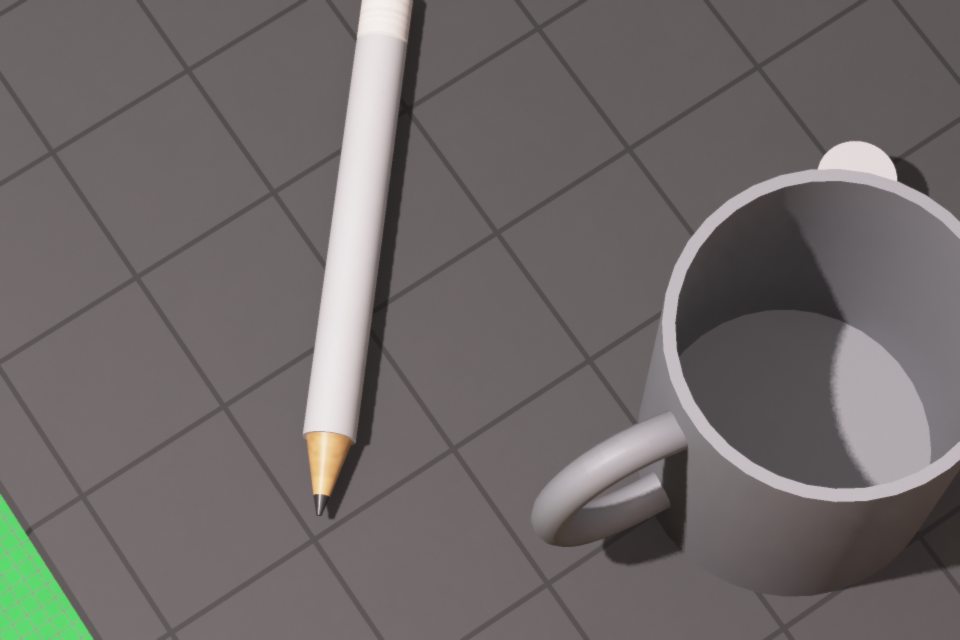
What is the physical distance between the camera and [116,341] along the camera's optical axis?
69.5cm

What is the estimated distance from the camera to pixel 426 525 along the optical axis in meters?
0.680

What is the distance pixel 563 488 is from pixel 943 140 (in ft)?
0.583

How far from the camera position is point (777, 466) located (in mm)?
681

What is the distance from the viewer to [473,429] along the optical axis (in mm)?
688

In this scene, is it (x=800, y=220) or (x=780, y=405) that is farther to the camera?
(x=780, y=405)

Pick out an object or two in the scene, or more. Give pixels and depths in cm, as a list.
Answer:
- mug [793,387]: 68.8 cm

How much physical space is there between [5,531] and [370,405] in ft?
2.211

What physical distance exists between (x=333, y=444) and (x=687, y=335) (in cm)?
9.6

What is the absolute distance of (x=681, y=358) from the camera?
690 millimetres

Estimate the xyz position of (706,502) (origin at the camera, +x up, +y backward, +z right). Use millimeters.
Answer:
(-44, -625, 54)

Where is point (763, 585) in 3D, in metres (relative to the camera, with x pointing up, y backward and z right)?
(-0.068, -0.666, 0.072)

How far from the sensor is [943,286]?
0.629m

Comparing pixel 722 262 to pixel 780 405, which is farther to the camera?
pixel 780 405

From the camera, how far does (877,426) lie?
685 millimetres

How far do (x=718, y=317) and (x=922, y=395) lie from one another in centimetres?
5.7

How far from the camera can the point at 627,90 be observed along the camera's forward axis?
0.719 m

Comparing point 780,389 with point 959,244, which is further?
point 780,389
